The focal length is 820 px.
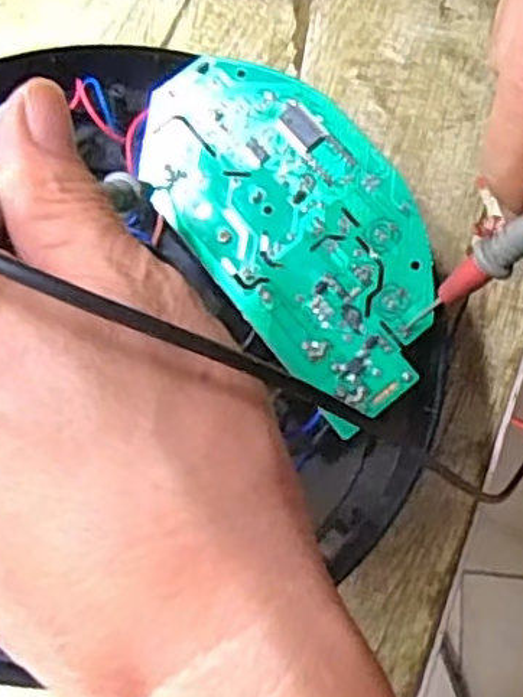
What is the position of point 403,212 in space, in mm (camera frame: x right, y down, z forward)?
(50, -48, 280)

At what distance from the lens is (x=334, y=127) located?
11.41 inches

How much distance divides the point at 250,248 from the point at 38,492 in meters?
0.162

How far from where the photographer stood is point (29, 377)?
5.66 inches

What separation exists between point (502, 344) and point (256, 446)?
0.627 ft

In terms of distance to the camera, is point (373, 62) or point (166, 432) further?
point (373, 62)

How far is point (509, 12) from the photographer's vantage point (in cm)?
23.1

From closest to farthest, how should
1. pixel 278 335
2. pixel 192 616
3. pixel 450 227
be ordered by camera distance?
pixel 192 616, pixel 278 335, pixel 450 227

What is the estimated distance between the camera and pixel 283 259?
287mm

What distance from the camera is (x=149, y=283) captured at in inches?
6.64

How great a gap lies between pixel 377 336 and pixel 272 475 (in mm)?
130

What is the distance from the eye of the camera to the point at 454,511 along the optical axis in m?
0.301

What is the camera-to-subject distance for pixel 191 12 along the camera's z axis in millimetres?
358

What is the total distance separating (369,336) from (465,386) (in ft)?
0.192

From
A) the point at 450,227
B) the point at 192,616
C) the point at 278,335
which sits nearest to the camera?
the point at 192,616

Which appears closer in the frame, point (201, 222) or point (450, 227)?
point (201, 222)

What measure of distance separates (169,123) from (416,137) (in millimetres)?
109

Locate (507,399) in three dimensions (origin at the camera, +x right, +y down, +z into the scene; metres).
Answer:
(0.094, 0.019, 0.313)

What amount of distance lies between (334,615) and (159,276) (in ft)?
0.243

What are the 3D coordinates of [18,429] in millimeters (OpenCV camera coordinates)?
(-40, 13, 142)

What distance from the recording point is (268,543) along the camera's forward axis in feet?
0.479

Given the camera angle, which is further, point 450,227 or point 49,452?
point 450,227

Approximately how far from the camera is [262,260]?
0.287 metres
